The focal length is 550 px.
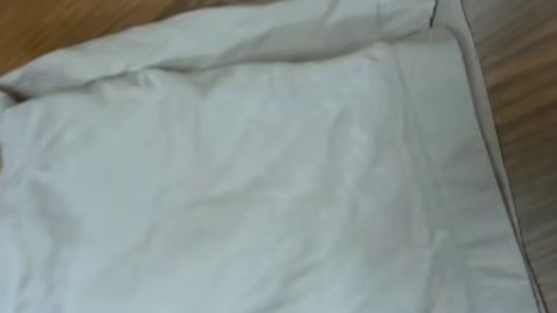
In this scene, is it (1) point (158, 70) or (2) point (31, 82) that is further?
(2) point (31, 82)

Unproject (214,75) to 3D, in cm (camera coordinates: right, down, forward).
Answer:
(-3.6, -4.6, 30.6)

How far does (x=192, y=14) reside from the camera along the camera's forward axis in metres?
0.298

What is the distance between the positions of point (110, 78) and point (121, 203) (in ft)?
0.263

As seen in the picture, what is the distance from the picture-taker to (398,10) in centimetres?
26.7

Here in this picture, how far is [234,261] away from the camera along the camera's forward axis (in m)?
0.331

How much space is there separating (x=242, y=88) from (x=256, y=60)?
0.018 metres

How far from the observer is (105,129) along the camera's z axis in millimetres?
336

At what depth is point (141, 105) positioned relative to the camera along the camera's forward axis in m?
0.325

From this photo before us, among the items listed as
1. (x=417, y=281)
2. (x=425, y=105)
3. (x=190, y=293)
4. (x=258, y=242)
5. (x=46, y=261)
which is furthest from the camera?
(x=46, y=261)

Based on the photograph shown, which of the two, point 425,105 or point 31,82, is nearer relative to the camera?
point 425,105

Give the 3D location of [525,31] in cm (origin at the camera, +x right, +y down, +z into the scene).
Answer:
(11.2, -5.7, 25.2)

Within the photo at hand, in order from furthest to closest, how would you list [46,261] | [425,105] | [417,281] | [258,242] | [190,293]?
[46,261], [190,293], [258,242], [417,281], [425,105]

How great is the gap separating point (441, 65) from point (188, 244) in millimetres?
181

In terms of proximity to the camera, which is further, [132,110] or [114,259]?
[114,259]

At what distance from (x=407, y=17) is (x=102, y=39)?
6.82 inches

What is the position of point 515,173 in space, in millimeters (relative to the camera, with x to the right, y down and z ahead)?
(114, 8, 269)

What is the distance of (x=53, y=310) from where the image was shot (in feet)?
1.257

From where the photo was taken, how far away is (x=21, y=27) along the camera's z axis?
340 millimetres

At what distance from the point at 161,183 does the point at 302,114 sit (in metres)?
0.101

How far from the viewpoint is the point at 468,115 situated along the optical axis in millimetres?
269

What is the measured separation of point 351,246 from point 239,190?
7.0cm

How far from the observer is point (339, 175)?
29.7 centimetres
